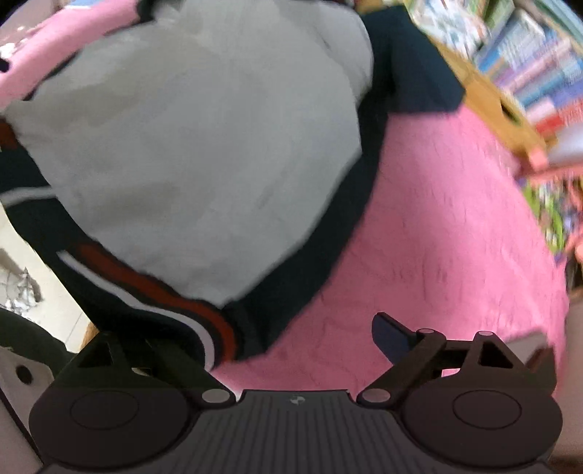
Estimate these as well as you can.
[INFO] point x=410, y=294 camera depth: 9.3 in
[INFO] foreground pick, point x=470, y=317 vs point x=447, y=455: Point x=447, y=455
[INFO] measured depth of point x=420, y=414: 1.8 in
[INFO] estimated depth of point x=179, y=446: 1.5 in
